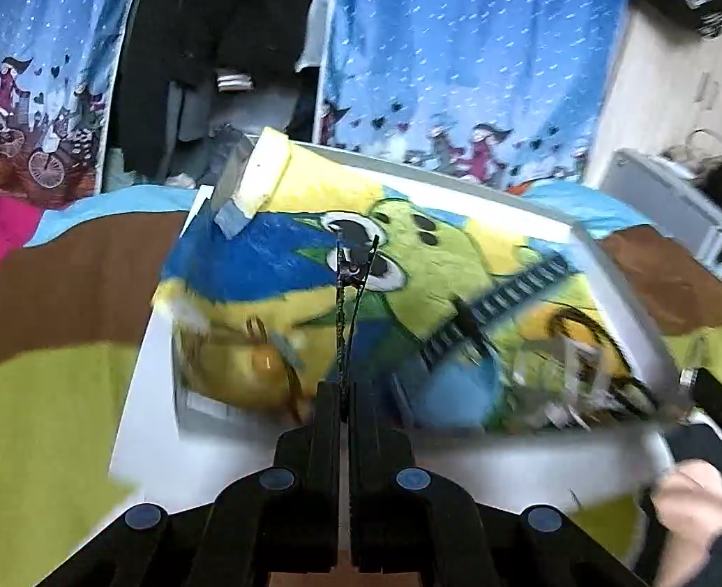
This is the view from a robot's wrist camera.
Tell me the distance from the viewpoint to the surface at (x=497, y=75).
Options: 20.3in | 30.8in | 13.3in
30.8in

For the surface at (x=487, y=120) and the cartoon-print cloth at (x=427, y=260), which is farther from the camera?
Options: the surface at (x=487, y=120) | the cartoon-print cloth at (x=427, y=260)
the surface at (x=487, y=120)

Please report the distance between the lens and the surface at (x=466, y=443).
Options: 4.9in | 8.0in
8.0in

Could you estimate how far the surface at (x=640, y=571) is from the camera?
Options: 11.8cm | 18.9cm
18.9cm

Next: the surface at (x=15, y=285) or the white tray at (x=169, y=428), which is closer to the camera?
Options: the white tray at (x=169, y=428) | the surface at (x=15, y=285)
the white tray at (x=169, y=428)

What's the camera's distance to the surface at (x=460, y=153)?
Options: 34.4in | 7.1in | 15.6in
34.4in

